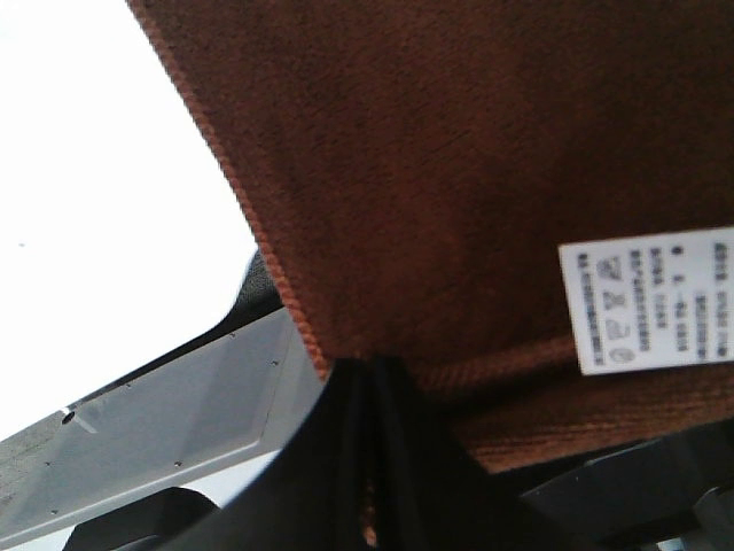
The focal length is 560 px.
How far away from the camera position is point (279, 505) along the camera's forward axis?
68 mm

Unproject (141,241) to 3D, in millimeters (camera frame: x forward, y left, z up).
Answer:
(229, 90, 4)

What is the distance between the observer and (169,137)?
0.668 feet

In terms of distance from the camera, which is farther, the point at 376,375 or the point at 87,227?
the point at 87,227

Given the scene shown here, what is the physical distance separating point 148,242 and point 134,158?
0.120ft

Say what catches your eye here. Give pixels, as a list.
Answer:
- towel (459, 172)

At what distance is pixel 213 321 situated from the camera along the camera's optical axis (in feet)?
0.82

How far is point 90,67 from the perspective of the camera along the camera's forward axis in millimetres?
193

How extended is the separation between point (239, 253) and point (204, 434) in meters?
0.62

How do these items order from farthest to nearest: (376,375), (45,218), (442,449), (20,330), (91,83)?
(20,330) > (45,218) > (91,83) > (376,375) > (442,449)

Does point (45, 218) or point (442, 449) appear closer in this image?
point (442, 449)

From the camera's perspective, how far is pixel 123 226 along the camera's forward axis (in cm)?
22.6

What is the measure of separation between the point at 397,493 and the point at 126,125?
175mm

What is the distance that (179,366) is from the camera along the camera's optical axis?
0.94 m

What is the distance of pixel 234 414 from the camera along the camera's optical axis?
783mm

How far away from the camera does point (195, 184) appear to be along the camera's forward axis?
0.21 m

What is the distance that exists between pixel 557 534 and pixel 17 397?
0.30 metres

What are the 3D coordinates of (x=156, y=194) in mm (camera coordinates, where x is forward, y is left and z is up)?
(217, 79, 21)
